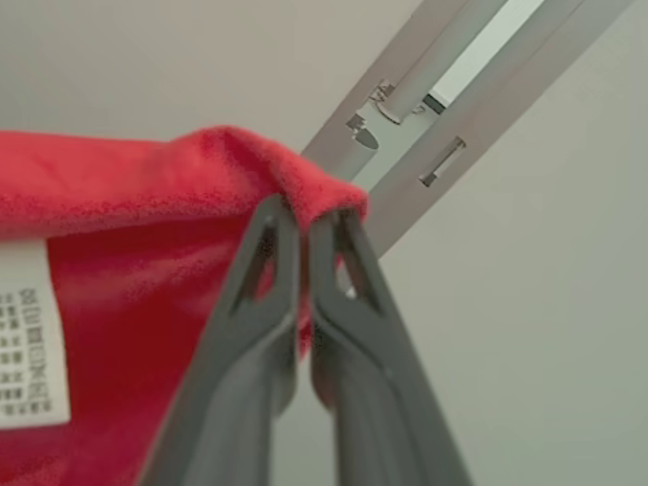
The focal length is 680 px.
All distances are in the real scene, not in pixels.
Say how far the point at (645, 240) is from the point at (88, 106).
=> 34.5 centimeters.
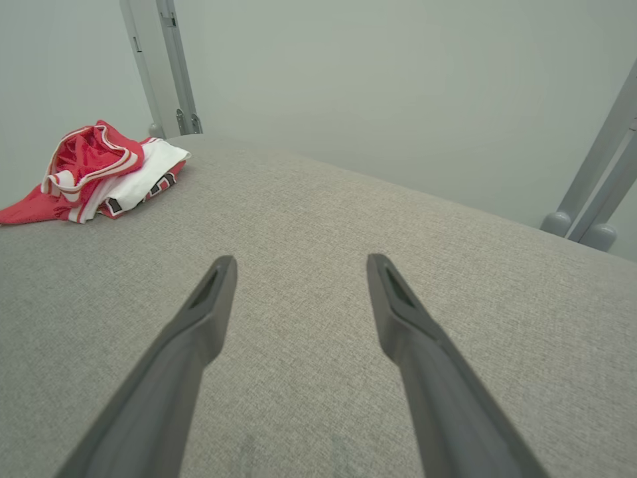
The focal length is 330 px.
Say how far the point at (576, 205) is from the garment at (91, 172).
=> 74.3 centimeters.
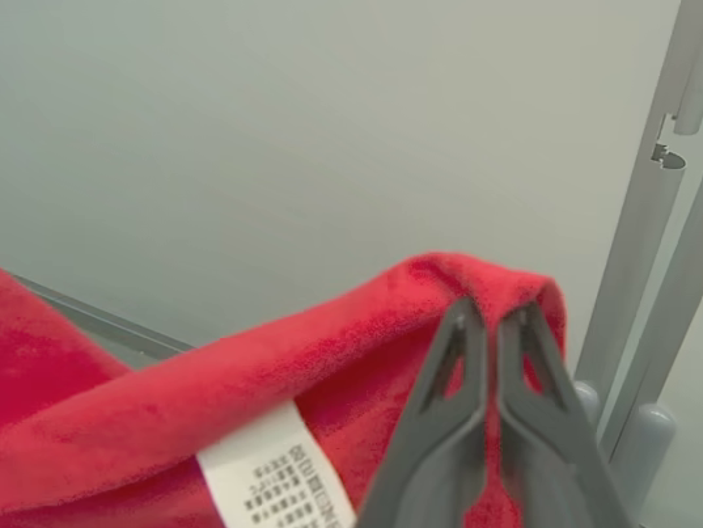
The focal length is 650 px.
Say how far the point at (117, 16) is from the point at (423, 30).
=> 29.9 centimeters.
